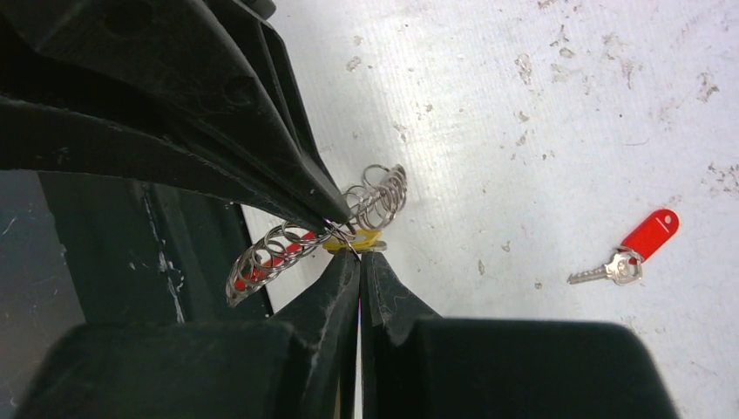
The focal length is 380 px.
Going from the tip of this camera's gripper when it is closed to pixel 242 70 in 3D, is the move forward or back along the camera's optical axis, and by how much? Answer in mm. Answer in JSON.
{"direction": "back", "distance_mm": 62}

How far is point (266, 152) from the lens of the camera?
0.364ft

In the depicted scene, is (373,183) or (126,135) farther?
(373,183)

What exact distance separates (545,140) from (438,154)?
7.8cm

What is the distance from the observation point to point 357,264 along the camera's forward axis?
12.0cm

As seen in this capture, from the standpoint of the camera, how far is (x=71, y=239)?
278 mm

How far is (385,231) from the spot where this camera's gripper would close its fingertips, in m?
0.129

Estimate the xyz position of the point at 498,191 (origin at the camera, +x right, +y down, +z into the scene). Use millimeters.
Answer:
(96, -12, 275)

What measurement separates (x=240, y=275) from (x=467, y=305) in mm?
172

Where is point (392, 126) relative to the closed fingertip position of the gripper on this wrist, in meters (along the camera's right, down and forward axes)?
(0.022, -0.078, 0.125)

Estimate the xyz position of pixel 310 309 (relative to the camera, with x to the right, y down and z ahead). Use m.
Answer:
(-0.012, 0.022, 0.084)

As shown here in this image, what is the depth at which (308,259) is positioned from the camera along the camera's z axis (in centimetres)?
27.8

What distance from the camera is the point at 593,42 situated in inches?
10.64

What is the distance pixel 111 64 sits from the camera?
67 mm

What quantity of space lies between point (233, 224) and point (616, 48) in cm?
30.7

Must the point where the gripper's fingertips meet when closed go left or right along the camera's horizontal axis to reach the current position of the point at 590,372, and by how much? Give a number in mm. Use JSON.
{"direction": "right", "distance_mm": 22}

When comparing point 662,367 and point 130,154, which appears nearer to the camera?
point 130,154

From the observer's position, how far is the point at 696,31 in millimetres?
269

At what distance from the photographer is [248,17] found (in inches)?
4.64

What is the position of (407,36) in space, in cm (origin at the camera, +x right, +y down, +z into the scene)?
(2.9, -12.4, 27.1)

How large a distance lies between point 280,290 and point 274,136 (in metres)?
0.193

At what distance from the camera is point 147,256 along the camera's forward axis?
278 millimetres

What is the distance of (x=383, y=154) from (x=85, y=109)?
8.37 inches

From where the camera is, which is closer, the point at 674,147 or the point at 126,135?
the point at 126,135

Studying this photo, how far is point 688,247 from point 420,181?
8.07 inches
